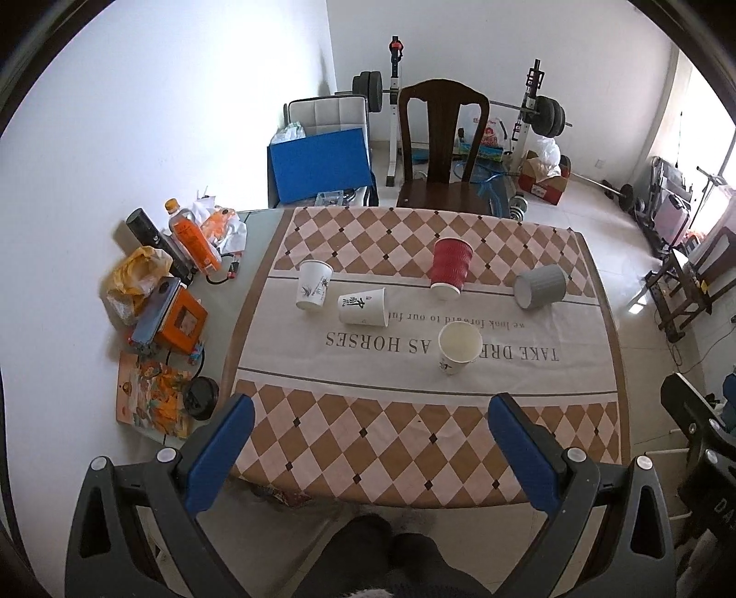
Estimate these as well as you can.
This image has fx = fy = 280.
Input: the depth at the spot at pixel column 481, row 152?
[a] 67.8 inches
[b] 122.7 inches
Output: a
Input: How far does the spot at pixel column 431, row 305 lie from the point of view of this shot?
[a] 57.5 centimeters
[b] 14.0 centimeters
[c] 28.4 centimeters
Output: a
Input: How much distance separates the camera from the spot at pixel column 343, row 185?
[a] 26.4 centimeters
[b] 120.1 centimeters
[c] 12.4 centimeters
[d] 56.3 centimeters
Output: b
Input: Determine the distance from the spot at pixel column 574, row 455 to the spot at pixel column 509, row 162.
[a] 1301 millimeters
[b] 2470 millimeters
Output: b
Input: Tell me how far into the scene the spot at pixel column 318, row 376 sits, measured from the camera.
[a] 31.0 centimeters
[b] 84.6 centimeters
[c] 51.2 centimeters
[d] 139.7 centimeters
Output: c
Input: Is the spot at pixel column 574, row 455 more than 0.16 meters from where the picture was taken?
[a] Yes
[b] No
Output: b
